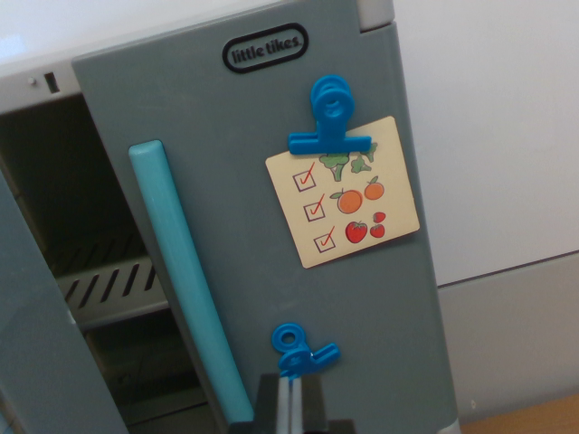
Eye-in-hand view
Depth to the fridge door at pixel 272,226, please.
Around 33.7 cm
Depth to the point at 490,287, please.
Around 60.3 cm
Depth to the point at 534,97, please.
Around 51.6 cm
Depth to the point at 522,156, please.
Around 54.0 cm
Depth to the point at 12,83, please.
Around 30.6 cm
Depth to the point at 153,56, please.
Around 29.4 cm
